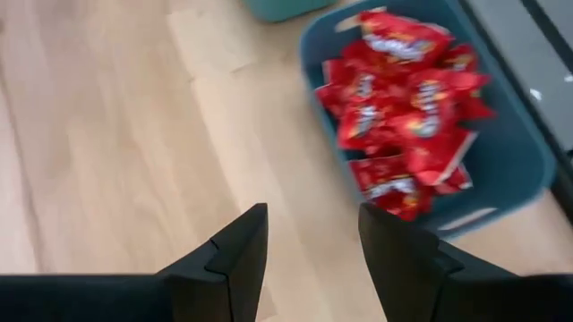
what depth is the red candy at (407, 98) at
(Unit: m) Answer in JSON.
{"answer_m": 0.257}
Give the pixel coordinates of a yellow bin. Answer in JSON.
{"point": null}
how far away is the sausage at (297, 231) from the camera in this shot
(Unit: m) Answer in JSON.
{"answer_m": null}
